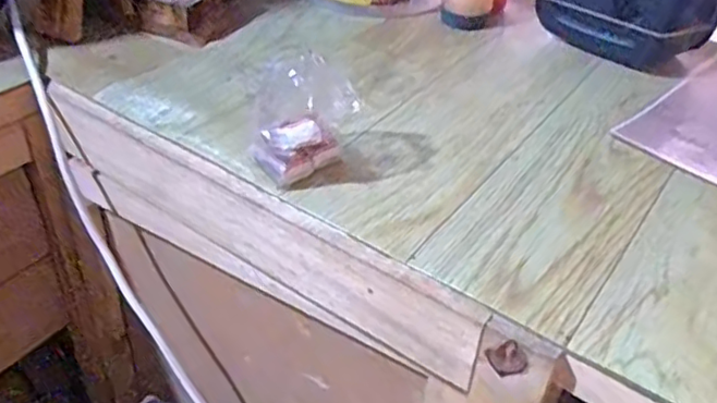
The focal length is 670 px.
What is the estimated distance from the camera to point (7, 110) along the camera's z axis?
655 mm

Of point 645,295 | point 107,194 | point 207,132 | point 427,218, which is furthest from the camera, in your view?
point 107,194

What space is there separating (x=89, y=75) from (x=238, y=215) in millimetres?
242

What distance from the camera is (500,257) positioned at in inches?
20.04

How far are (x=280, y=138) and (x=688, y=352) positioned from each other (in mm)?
326

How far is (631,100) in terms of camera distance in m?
0.70

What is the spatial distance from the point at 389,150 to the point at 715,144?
1.004 ft

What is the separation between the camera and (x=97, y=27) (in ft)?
2.45

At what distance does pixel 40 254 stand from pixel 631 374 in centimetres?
59.6

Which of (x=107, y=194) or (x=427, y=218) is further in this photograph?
(x=107, y=194)

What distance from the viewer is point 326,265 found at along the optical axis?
0.53m

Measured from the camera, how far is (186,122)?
61.8cm

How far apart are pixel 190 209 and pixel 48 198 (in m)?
0.21

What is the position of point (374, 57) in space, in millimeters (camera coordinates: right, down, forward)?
(17, -154, 717)

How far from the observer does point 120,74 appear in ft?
2.15

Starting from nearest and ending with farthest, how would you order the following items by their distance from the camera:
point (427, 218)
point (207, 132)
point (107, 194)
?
point (427, 218) < point (207, 132) < point (107, 194)

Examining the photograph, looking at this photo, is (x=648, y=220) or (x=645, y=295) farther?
(x=648, y=220)

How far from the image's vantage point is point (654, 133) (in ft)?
2.14

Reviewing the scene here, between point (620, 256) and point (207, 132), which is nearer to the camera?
point (620, 256)

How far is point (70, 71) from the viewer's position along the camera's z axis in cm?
68.0

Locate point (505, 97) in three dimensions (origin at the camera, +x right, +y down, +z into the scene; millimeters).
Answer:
(148, -106, 686)

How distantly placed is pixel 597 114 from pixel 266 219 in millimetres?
352

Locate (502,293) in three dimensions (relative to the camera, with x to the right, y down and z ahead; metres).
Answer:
(0.101, 0.065, 0.477)
